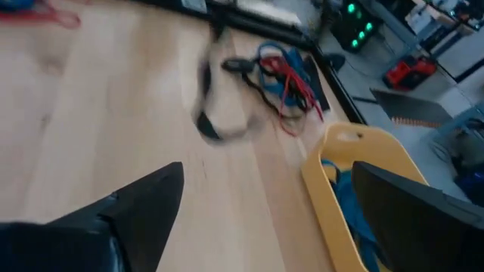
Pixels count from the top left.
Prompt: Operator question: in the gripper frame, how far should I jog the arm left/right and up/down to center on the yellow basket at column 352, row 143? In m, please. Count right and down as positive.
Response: [0.149, 0.081]

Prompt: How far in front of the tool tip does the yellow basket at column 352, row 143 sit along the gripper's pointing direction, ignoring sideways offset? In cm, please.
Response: 23.3

